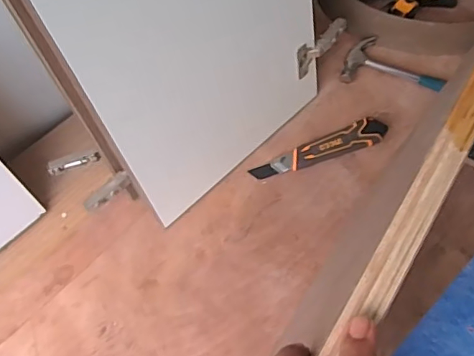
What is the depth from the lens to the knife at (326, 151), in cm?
82.1
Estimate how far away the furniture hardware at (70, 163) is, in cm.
72.0
